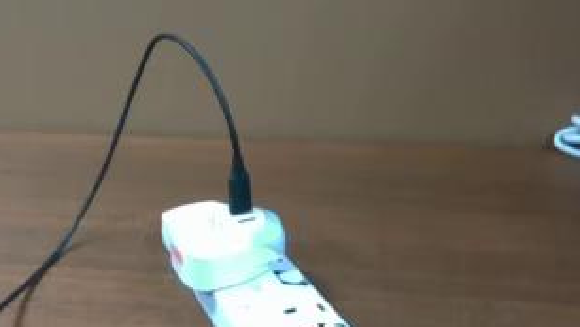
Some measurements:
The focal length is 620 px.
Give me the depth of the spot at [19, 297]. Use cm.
38.9 centimeters
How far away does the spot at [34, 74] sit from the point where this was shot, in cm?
60.3 centimeters
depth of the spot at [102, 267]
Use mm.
426 millimeters
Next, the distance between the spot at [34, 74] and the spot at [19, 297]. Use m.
0.292 meters
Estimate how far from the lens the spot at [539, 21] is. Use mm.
608 millimeters
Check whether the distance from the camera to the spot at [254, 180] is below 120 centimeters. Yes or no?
yes
